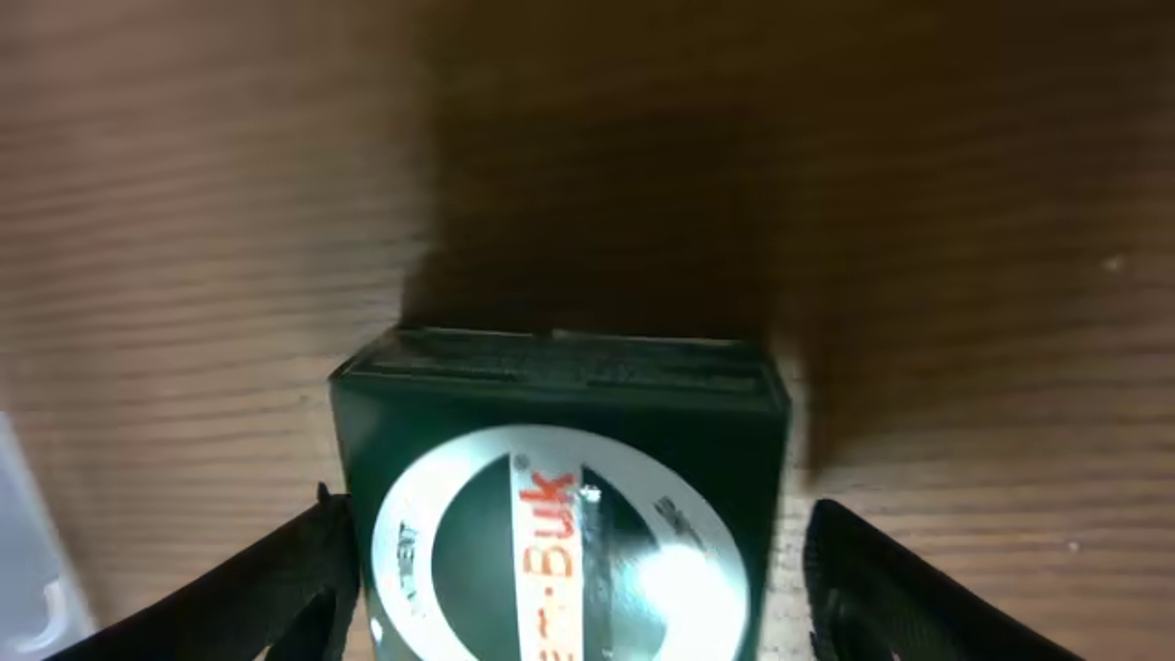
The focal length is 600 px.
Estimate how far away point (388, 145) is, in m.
0.093
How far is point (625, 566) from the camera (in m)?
0.080
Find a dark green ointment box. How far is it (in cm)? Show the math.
Position in the image: (564, 458)
Endpoints: (353, 494), (775, 494)
Size in the image = 775 − 353 = 422 px
Actual size ≈ 5.7 cm
Distance from the camera = focal length × actual size / size in the image = 600 × 5.7 / 422 = 8.1 cm
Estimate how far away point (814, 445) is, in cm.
10.1
